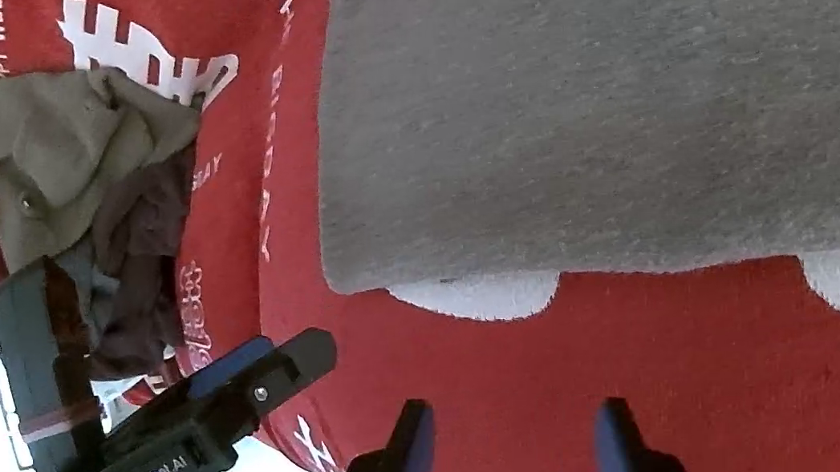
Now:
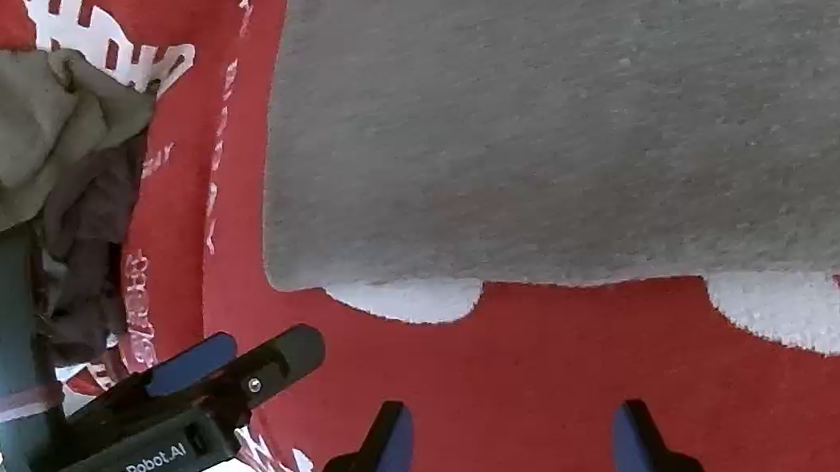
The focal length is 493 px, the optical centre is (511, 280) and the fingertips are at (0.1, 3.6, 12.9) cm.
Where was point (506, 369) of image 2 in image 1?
[587, 365]
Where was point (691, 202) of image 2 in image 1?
[784, 176]
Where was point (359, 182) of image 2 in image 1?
[416, 177]
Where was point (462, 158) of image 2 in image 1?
[527, 144]
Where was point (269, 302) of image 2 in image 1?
[327, 306]
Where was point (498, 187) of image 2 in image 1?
[569, 173]
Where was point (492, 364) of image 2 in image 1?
[569, 358]
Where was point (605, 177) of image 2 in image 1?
[687, 154]
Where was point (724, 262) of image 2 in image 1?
[824, 239]
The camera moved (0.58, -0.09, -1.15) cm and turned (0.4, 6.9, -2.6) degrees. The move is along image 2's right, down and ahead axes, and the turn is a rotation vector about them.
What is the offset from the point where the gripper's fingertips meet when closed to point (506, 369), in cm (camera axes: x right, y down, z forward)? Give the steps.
In image 1: (587, 365)
Lens distortion: small
Without the rotation = (587, 365) rotated by (-0.4, -6.9, 2.6) degrees = (523, 370)
Parallax in x = 523 - 506 = 17 px
Pixels from centre = 523 - 511 = 12 px
Depth = (focal length * move right - pixels from centre * move ahead) / parallax = (493 * 0.58 - 12 * (-1.15)) / 17 = (285.94 - (-13.8)) / 17 = 299.74 / 17 = 17.6 cm
Right of the camera = (x - centre x) * depth / focal length = (506 - 511) * 17.6 / 493 = -0.2 cm
Down from the camera = (y - centre y) * depth / focal length = (369 - 280) * 17.6 / 493 = 3.2 cm
From the fingertips = (right, down, depth) - fingertips = (-0.2, 3.2, 17.6) - (0.1, 3.6, 12.9) = (-0.3, -0.4, 4.7) cm
Between the fingers? no
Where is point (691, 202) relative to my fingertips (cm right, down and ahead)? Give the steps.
In image 1: (784, 176)
Lens distortion: too large to triangulate
Depth by eye ~ 12.0 cm
Right of the camera ~ 4.6 cm
Down from the camera ~ -2.0 cm
From the fingertips = (right, down, depth) - fingertips = (4.6, -2.0, 12.0) - (0.1, 3.6, 12.9) = (4.5, -5.6, -0.9) cm
Between the fingers? no
